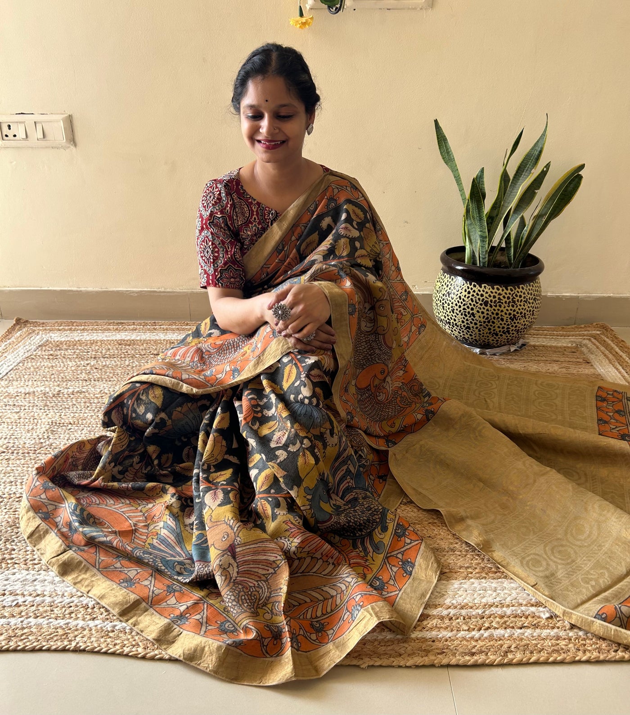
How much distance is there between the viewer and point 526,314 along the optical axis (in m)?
2.08

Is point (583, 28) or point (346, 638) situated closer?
point (346, 638)

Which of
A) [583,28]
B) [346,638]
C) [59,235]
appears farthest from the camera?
[59,235]

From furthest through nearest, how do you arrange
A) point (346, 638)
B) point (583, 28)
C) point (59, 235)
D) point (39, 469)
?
point (59, 235) > point (583, 28) > point (39, 469) > point (346, 638)

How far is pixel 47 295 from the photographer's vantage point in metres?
2.47

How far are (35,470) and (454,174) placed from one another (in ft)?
5.00

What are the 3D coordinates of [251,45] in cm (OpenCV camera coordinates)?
(-21, -104, 208)

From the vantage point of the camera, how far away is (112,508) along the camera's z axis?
1.29m

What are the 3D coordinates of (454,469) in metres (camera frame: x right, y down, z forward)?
(0.32, 0.25, 1.41)

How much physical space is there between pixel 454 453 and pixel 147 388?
0.70 meters

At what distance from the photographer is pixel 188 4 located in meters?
2.05

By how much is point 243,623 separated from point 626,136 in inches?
78.9

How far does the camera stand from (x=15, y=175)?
2295mm

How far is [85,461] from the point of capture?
1417 mm

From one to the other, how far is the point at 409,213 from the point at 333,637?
1632 millimetres

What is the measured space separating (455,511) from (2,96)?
6.73 feet

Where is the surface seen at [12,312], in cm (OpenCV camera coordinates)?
(-122, -18, 252)

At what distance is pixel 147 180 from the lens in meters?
2.28

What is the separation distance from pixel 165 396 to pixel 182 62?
1336 millimetres

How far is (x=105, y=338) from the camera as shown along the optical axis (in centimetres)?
230

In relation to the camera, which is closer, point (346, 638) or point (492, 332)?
point (346, 638)

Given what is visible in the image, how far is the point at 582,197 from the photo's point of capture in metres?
2.22
